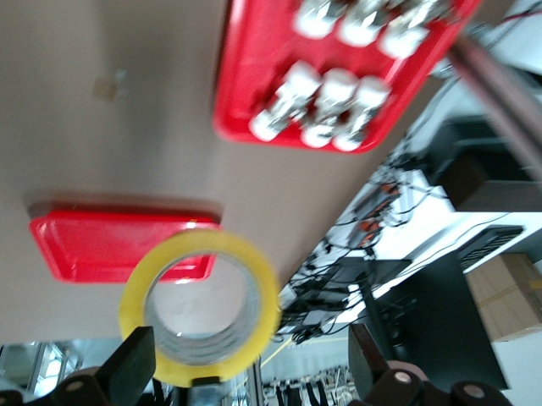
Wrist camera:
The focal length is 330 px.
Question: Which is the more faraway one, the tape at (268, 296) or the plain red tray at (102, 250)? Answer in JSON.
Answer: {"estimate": "plain red tray"}

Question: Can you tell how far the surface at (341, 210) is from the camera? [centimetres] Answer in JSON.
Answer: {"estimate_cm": 73}

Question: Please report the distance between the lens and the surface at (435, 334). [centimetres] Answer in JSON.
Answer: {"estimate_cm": 86}

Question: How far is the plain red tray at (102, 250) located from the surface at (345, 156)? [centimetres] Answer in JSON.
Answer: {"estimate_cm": 53}

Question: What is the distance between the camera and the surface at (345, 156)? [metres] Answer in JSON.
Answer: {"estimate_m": 0.59}

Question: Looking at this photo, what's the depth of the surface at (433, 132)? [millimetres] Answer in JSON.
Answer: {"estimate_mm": 573}

